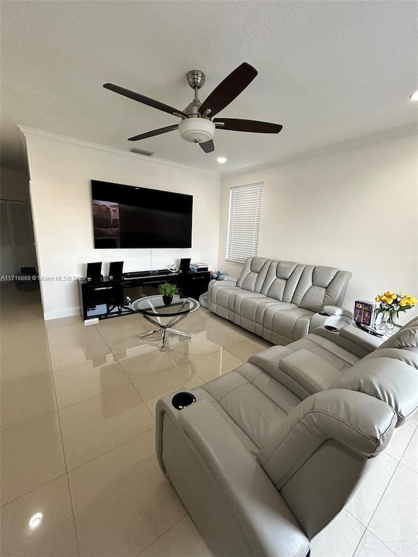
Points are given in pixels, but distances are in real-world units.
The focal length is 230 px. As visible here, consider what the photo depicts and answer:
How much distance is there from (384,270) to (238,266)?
98.8 inches

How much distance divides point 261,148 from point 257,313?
2283mm

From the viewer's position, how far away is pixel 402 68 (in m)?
1.60

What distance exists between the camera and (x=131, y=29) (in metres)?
1.39

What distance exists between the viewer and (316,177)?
10.8ft

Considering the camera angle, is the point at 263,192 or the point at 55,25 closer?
the point at 55,25

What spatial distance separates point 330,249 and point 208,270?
227 centimetres

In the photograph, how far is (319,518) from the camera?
26.9 inches

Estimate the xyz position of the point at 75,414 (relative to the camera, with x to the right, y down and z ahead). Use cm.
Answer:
(-102, 105, 176)

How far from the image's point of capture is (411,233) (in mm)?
2498

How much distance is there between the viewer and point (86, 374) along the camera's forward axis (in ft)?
7.34

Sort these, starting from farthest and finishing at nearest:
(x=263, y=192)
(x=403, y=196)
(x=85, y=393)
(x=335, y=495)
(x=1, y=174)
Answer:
(x=1, y=174)
(x=263, y=192)
(x=403, y=196)
(x=85, y=393)
(x=335, y=495)

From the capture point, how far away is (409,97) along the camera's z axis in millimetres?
1937

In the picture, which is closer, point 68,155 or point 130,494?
point 130,494

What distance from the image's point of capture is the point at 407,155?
247 centimetres

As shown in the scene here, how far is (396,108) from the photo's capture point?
2.10 m

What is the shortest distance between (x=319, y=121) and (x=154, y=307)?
9.03ft

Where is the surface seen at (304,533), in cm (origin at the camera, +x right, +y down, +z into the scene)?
(29, 79, 71)

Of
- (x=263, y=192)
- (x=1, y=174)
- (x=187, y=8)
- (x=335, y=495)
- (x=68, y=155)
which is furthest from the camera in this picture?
(x=1, y=174)

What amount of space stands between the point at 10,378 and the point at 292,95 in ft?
11.8

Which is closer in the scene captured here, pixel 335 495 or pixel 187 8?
pixel 335 495

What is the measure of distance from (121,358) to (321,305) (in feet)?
8.07

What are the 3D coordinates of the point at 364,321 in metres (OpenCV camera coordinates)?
(1.62, 0.45, 2.39)
